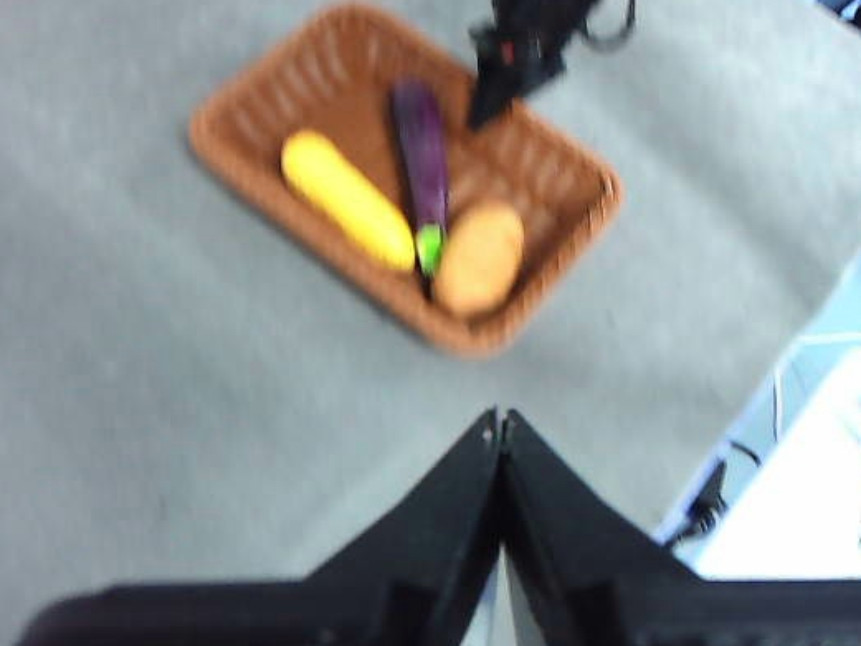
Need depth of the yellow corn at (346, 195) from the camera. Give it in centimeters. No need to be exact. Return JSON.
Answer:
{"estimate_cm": 58}
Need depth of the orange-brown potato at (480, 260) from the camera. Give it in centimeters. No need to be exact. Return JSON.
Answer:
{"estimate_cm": 56}
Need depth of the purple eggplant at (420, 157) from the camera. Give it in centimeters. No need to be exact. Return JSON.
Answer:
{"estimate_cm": 62}
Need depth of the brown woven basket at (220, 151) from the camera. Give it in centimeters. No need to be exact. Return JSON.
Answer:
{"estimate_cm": 56}
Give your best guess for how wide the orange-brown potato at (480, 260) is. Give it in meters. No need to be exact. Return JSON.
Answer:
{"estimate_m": 0.06}
